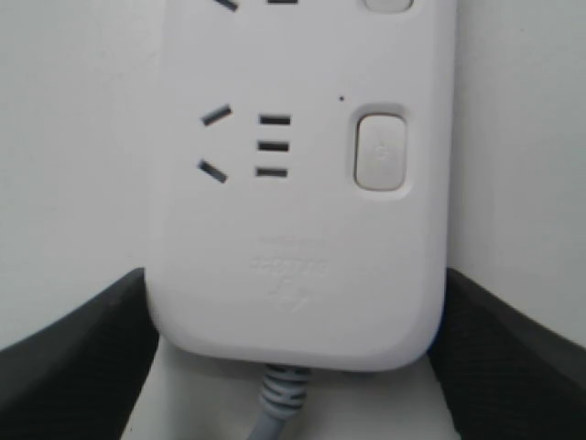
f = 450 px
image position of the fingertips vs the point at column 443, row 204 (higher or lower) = lower
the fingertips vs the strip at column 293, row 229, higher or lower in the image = lower
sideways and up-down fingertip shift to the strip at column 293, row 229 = left 0cm / up 3cm
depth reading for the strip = 10cm
